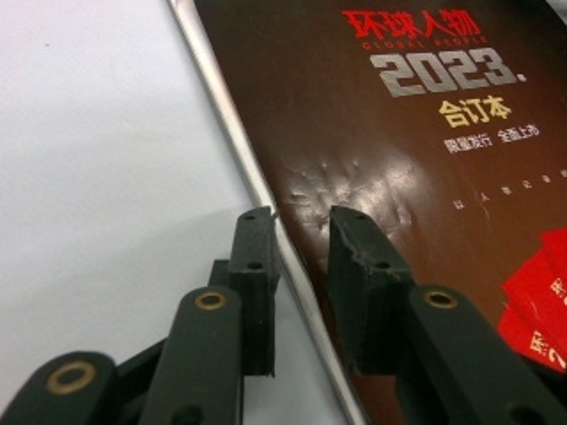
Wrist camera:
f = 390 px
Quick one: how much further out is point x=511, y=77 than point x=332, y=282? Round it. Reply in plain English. Around 10 cm deeper.
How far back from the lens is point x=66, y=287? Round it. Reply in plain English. Roughly 10 cm from the viewpoint.
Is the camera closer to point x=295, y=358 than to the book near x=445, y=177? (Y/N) Y
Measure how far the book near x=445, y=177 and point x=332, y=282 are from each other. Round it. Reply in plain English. approx 8 cm
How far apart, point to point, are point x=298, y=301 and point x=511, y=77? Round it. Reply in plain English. ~17 cm
